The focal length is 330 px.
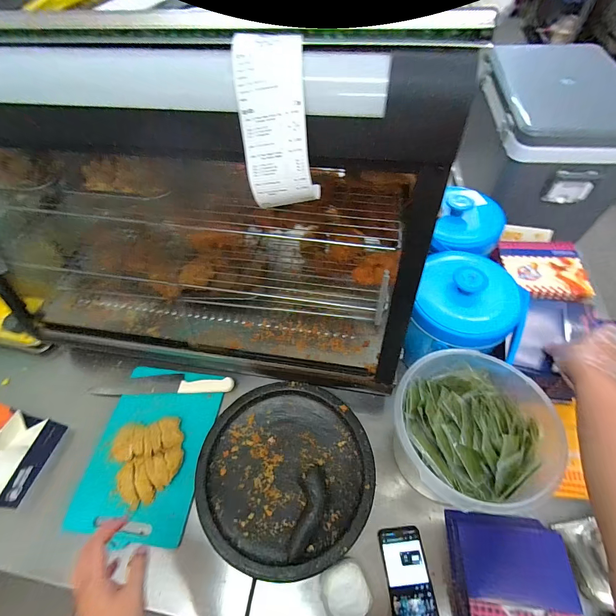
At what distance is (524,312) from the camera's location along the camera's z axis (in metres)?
0.659

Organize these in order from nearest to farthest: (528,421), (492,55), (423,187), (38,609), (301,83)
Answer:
(301,83)
(423,187)
(528,421)
(492,55)
(38,609)

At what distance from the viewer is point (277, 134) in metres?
0.388

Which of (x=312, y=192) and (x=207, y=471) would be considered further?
(x=207, y=471)

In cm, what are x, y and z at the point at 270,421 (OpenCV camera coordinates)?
(-8.3, 25.2, 73.4)

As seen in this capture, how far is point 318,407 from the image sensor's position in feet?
2.414

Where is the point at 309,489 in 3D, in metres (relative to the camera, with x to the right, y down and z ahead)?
(0.002, 0.344, 0.624)

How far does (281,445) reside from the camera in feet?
2.327

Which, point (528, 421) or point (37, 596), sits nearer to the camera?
point (528, 421)

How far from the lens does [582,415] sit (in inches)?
18.62

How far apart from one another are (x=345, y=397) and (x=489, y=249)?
47.9cm

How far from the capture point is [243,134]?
15.79 inches

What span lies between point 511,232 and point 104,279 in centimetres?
109.7

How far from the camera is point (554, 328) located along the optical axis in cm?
68.1

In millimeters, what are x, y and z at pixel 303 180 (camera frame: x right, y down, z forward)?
(-6, -156, 403)

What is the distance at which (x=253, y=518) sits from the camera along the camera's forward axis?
630 mm

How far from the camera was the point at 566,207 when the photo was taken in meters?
0.837

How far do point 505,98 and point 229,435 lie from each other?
40.26 inches

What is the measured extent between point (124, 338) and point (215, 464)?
386 mm

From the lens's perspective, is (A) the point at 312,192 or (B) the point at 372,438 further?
(B) the point at 372,438

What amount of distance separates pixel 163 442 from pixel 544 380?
822 millimetres

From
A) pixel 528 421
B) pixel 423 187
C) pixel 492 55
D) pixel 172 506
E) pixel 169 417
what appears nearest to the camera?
pixel 423 187

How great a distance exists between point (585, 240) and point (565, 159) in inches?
68.20
